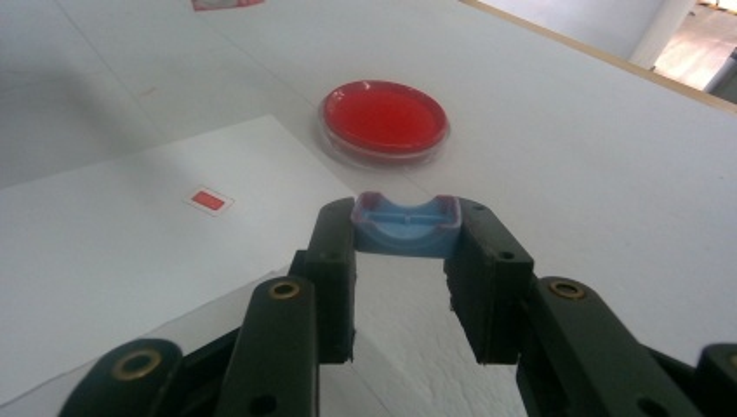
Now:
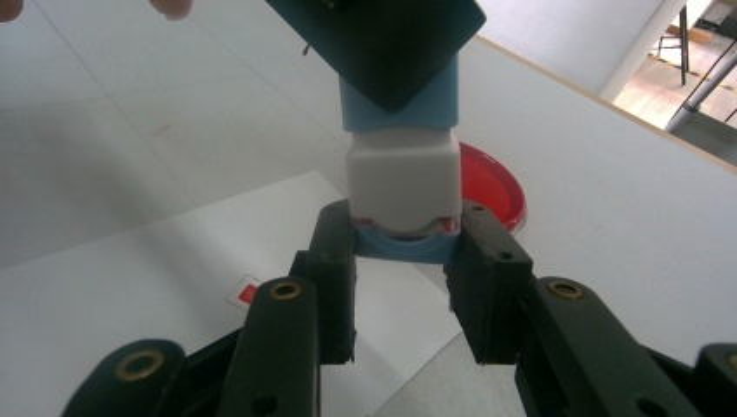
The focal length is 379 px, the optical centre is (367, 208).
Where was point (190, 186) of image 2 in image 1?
[166, 129]
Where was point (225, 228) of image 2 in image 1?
[189, 156]
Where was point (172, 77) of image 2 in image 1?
[162, 52]
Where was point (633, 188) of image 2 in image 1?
[584, 119]
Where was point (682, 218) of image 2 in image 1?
[629, 142]
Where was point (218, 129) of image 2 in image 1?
[194, 88]
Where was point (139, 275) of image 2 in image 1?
[121, 187]
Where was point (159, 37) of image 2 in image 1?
[155, 22]
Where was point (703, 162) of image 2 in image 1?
[676, 95]
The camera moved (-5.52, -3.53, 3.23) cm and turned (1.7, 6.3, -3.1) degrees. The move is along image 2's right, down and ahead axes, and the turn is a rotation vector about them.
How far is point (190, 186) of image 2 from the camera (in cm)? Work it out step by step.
Same point in image 1: (166, 129)
Lens distortion: small
Without the rotation = (166, 129) rotated by (-1.7, -6.3, 3.1) degrees = (115, 123)
Parallax in x = 115 − 190 = -75 px
Pixels from centre = 115 − 367 = -252 px
Depth = (focal length × move right − pixels from centre × move ahead) / parallax = (379 × (-5.52) − (-252) × 3.23) / (-75) = (-2092.08 − (-813.96)) / (-75) = -1278.12 / (-75) = 17.0 cm
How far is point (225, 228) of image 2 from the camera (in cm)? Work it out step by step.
Same point in image 1: (189, 156)
Lens distortion: small
Without the rotation = (189, 156) rotated by (-1.7, -6.3, 3.1) degrees = (139, 153)
Parallax in x = 139 − 225 = -86 px
Pixels from centre = 139 − 367 = -228 px
Depth = (focal length × move right − pixels from centre × move ahead) / parallax = (379 × (-5.52) − (-228) × 3.23) / (-86) = (-2092.08 − (-736.44)) / (-86) = -1355.64 / (-86) = 15.8 cm
